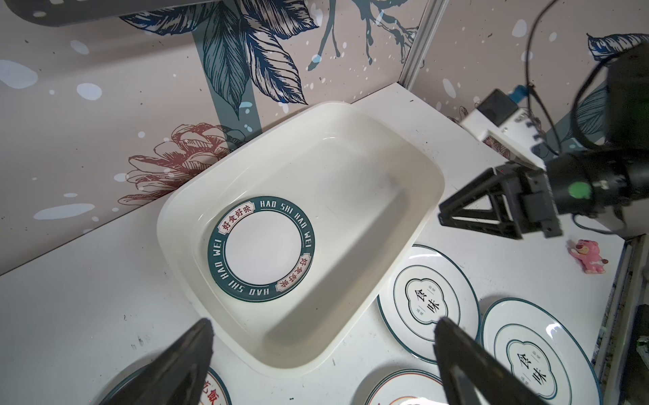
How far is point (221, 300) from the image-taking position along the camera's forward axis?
35.5 cm

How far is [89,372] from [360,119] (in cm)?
60.5

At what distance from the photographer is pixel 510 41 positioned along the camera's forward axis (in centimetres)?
56.3

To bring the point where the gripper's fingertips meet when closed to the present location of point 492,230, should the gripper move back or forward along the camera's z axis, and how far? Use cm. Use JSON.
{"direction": "forward", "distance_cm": 16.0}

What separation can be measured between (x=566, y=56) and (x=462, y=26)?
24.4cm

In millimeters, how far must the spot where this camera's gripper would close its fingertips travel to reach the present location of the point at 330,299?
311

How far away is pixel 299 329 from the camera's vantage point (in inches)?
13.99

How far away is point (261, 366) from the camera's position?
256mm

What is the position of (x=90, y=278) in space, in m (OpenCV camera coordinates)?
(-0.372, 0.121, 0.365)

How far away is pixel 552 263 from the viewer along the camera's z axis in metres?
0.475

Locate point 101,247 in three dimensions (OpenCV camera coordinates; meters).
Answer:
(-0.381, 0.080, 0.391)

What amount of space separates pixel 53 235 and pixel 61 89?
24.0 centimetres

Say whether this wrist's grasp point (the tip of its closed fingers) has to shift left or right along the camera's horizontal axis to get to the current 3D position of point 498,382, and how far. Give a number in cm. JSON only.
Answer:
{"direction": "right", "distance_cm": 4.9}

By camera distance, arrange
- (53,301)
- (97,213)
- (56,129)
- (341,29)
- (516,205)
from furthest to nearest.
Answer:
(341,29)
(97,213)
(53,301)
(56,129)
(516,205)

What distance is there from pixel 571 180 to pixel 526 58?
521 mm

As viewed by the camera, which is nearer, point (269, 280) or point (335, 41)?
point (269, 280)

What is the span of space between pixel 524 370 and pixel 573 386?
76 mm

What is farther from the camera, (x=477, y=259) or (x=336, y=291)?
(x=477, y=259)

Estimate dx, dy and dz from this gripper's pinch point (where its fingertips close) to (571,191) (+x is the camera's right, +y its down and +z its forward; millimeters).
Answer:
(241, -56, 126)

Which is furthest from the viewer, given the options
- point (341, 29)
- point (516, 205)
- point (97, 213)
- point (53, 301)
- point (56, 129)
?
point (341, 29)

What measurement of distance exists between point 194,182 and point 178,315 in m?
0.193

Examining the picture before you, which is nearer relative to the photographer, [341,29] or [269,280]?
[269,280]

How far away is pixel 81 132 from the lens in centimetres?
32.6

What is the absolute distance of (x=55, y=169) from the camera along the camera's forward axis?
33.1 centimetres

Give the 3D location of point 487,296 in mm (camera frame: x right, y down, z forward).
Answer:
(305, 172, 423)

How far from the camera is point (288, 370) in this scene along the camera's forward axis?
0.256 m

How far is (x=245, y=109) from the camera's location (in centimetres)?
48.2
